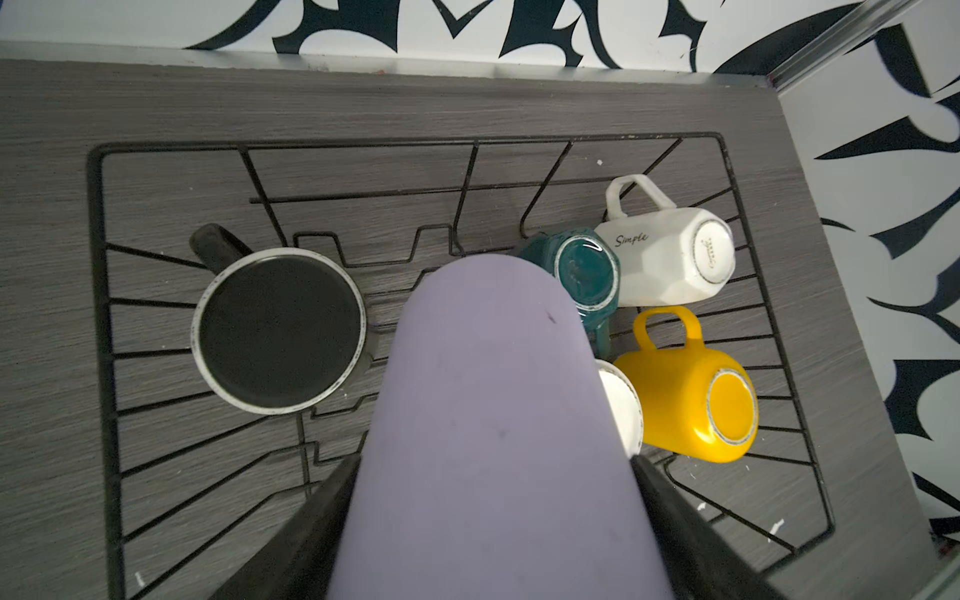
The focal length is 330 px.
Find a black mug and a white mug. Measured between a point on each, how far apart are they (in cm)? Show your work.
Black mug: at (281, 340), depth ≈ 17.2 cm
White mug: at (671, 246), depth ≈ 25.2 cm
Difference across the image ≈ 24.9 cm
Depth difference = 25.2 - 17.2 = 8.0 cm
Total distance = sqrt(difference across the image^2 + depth difference^2) = sqrt(24.9^2 + 8.0^2) = 26.2 cm
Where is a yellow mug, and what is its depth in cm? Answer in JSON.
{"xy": [695, 388], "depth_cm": 24.7}
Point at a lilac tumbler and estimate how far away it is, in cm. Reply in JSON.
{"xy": [481, 355], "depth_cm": 8.5}
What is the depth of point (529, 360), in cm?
8.6
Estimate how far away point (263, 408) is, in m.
0.16
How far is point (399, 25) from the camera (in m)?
0.35
